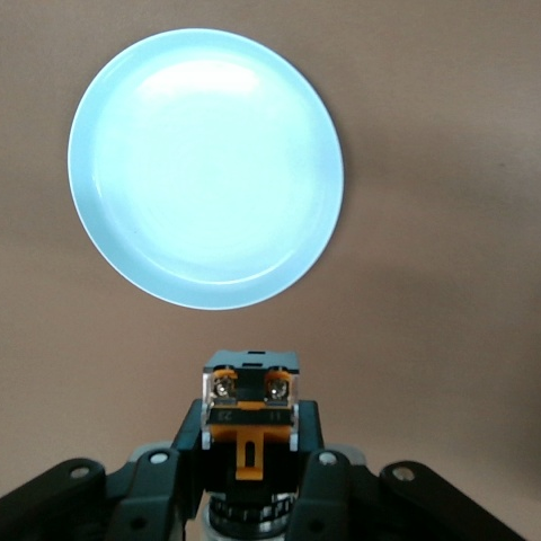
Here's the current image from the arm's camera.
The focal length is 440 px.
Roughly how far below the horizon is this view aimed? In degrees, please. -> 69°.
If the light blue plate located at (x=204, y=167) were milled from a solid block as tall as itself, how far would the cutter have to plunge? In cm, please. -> 1.3 centimeters.
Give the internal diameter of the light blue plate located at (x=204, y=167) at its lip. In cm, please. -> 17.4 centimeters.
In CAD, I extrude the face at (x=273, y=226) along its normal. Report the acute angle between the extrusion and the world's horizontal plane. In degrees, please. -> 86°.
